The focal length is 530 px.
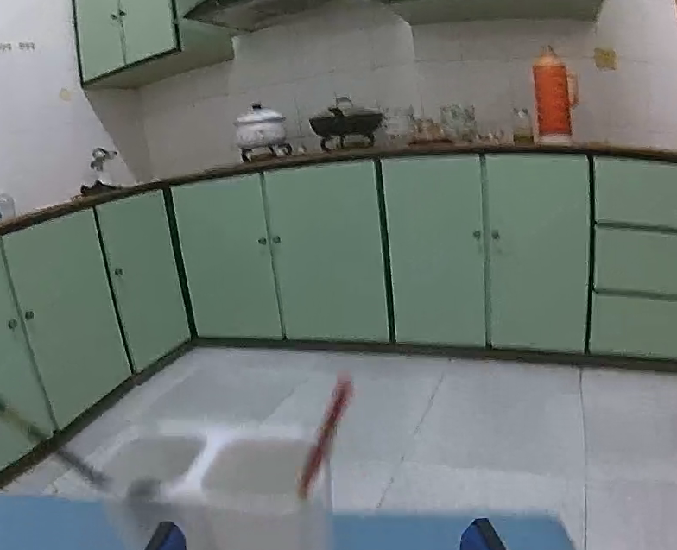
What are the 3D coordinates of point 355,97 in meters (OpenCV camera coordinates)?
(0.079, -0.822, 2.341)

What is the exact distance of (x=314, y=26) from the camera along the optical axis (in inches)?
91.15

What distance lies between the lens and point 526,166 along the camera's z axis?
1.651 meters

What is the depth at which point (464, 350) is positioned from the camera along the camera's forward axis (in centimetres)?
190.6

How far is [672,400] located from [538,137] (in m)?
0.972

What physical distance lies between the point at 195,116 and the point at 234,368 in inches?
55.21

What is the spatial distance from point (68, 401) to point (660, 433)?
1.887 m

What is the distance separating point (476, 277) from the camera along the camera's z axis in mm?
1817

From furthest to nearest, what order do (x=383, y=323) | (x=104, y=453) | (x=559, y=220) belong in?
1. (x=383, y=323)
2. (x=559, y=220)
3. (x=104, y=453)

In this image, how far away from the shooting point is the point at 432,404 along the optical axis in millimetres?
1599

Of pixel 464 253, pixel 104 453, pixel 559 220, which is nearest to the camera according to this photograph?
pixel 104 453

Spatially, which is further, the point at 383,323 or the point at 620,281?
the point at 383,323

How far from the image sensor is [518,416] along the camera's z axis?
1466 millimetres

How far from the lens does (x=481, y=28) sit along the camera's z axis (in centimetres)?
206.1

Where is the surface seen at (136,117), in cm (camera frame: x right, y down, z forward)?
(-109.0, -91.7, 272.4)

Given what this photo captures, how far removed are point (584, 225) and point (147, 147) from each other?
2.269 m

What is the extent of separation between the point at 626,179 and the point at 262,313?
4.902 ft

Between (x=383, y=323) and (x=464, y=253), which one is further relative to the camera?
(x=383, y=323)

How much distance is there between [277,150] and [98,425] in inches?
52.13

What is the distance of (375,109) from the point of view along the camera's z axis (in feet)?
7.632

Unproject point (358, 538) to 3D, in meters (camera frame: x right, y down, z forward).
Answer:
(0.017, 0.204, 0.378)

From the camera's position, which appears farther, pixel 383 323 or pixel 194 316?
pixel 194 316

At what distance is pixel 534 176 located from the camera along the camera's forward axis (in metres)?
1.651
